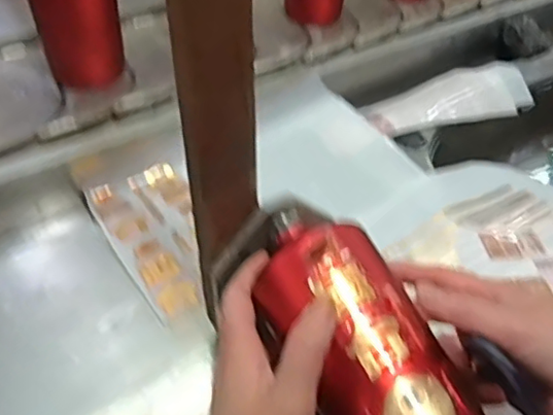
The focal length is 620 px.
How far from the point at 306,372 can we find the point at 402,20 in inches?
24.06

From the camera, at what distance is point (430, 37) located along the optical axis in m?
0.77

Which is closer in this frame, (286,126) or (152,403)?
(152,403)

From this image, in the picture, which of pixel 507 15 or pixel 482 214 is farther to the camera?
pixel 507 15

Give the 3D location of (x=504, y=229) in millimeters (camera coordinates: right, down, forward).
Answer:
(212, 20, 557)

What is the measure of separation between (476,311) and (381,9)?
58.6 centimetres

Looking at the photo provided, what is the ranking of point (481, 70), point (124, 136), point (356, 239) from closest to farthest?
point (356, 239) < point (124, 136) < point (481, 70)

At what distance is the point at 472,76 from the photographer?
74.8 cm

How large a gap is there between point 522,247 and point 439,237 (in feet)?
0.24

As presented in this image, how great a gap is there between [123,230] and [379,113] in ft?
1.01

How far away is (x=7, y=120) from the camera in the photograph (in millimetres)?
640

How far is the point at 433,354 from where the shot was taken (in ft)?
1.14

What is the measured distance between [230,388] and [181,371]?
0.13 m

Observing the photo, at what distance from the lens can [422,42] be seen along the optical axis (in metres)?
0.77

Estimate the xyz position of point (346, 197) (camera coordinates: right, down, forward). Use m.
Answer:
(0.072, -0.011, 0.613)

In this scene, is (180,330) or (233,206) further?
(180,330)

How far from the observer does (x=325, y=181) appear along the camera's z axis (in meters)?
0.63

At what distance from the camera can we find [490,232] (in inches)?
21.86

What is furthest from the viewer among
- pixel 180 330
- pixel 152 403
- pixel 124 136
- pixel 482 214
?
pixel 124 136

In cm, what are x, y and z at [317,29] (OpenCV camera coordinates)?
(5.5, -22.6, 77.0)

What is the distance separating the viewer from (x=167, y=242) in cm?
57.1

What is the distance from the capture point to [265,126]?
2.150ft

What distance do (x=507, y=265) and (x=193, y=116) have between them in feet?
1.04
